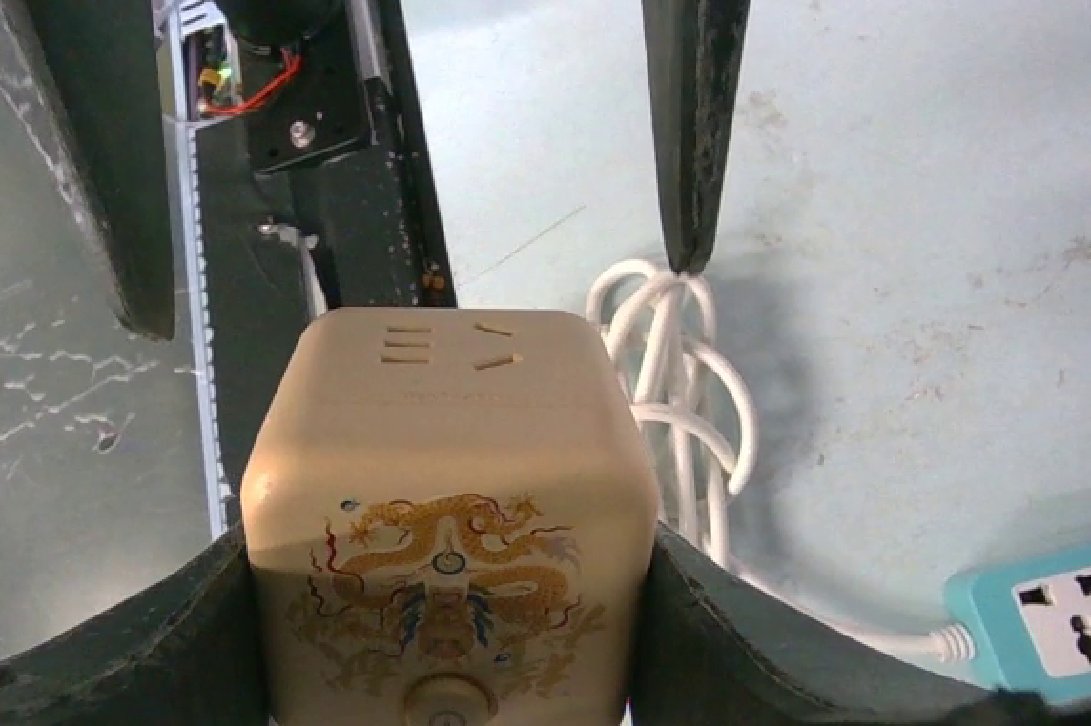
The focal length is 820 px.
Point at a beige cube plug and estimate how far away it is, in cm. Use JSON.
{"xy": [449, 496], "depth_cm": 10.6}
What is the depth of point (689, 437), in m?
0.34
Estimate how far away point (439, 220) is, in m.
0.43
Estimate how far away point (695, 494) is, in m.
0.35
